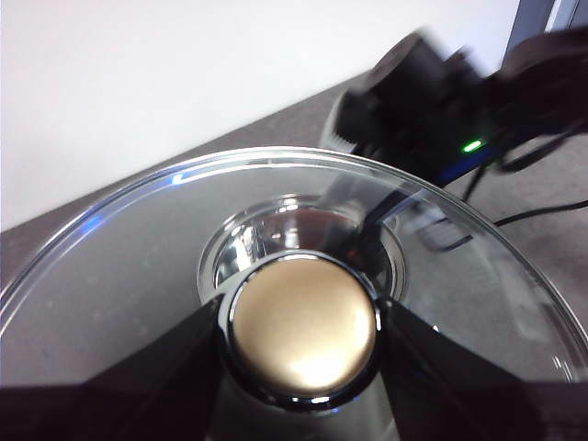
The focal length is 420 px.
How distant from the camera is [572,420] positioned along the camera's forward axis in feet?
0.172

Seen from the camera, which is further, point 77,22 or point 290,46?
point 290,46

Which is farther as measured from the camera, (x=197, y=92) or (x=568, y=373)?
(x=197, y=92)

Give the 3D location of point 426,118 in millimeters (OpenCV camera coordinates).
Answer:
(86, -70, 286)

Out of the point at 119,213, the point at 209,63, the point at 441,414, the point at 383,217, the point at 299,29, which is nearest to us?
the point at 441,414

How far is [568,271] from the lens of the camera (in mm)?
622

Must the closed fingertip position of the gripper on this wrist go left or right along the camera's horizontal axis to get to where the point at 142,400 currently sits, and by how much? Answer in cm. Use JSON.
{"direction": "left", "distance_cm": 2.7}

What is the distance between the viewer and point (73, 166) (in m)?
0.747

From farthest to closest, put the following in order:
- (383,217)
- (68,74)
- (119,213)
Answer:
(68,74) → (383,217) → (119,213)

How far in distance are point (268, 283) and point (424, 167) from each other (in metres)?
0.229

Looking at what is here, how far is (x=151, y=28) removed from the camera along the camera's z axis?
0.699 metres

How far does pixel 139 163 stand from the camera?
2.742ft

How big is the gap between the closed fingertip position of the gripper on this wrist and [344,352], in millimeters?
34

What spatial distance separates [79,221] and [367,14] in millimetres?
979

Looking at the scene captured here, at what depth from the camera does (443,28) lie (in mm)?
1229

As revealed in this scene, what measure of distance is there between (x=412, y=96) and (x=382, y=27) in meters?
0.894

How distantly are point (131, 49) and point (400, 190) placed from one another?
2.077ft

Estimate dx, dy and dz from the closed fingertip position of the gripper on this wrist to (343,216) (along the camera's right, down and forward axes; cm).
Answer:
(2.6, -3.0, 12.0)

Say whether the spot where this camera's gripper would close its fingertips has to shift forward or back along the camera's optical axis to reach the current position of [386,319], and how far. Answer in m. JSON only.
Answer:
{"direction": "back", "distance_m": 0.021}

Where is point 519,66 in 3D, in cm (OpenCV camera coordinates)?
(14.3, -10.1, 27.5)

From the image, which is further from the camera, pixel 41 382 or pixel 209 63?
pixel 209 63

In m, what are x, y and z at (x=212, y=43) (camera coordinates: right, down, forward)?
(-0.166, -0.335, 0.790)

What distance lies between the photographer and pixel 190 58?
77.8 cm

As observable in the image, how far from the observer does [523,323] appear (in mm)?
188

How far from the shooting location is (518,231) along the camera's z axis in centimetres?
68.6

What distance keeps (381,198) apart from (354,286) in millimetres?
138

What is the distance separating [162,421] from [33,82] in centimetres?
71.1
